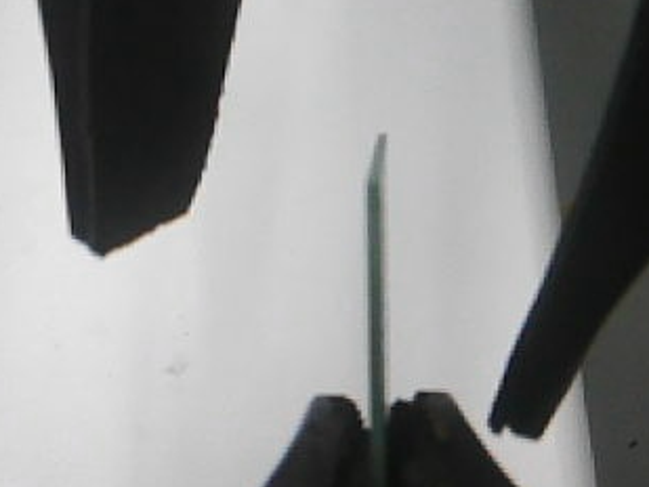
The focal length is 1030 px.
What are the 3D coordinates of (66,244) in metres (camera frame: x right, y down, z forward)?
(-0.080, 0.000, 0.326)

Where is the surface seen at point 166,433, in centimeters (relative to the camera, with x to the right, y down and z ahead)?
(-4.4, 5.4, 29.6)

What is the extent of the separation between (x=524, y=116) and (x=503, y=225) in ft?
0.12

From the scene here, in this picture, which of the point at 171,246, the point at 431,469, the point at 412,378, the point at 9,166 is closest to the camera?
the point at 431,469

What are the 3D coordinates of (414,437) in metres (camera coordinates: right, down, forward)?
(0.009, 0.019, 0.101)

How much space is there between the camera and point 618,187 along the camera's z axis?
0.10 meters

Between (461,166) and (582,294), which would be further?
(461,166)

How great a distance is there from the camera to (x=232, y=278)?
0.31 metres

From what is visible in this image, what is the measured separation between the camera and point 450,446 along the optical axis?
0.10 meters

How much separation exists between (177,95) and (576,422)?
0.17m

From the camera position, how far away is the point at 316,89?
1.069ft

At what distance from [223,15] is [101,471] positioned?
0.19 metres

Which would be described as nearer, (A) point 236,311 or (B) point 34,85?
(A) point 236,311

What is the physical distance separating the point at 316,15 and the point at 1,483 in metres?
0.17

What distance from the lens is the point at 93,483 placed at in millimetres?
296

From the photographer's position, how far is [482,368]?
0.923ft

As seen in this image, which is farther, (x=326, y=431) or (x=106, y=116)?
(x=106, y=116)

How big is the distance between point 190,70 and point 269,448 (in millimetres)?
169

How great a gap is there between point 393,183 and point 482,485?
0.723 feet

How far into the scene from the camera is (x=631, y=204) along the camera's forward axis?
0.10 meters

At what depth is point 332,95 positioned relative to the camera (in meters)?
0.32

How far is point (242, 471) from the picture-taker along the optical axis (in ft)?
0.94

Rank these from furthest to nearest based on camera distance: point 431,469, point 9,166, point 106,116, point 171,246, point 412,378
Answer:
point 9,166
point 171,246
point 412,378
point 106,116
point 431,469
